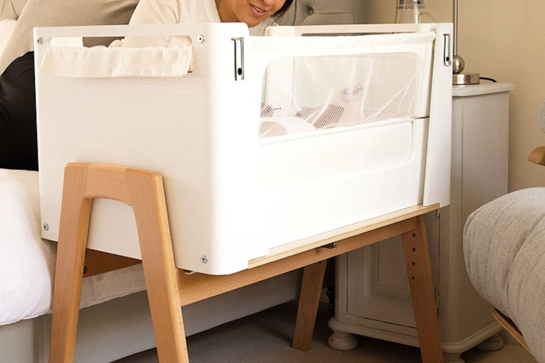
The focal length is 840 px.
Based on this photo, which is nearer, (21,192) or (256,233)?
(256,233)

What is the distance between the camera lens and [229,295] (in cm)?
187

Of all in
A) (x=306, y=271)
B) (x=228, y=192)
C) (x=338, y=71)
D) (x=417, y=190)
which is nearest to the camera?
(x=228, y=192)

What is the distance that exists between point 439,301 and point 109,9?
110 cm

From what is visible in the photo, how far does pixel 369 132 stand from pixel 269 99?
0.86ft

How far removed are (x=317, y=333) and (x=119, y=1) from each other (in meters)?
1.00

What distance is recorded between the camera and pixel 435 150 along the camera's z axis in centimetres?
165

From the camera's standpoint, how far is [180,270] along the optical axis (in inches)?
47.2

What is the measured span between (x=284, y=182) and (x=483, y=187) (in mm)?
801

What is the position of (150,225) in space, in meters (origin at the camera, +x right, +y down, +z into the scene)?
(-0.17, 0.06, 1.18)

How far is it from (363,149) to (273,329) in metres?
0.84

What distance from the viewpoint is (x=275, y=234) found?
1.26 m

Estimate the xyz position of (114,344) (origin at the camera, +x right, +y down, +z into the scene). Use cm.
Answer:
(-31, 32, 162)

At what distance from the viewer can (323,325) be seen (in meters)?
2.22

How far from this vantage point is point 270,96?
4.13 feet

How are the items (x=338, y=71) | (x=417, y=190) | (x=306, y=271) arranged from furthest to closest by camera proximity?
(x=306, y=271) → (x=417, y=190) → (x=338, y=71)

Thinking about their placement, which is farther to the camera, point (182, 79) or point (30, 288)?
point (30, 288)

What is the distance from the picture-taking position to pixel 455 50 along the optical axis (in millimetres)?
2044

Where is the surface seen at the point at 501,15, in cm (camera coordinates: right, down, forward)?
(55, -40, 209)

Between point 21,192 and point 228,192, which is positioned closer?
point 228,192

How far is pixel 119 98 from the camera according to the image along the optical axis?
4.09 ft

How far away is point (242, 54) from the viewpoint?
114 cm

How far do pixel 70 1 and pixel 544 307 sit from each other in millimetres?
1606
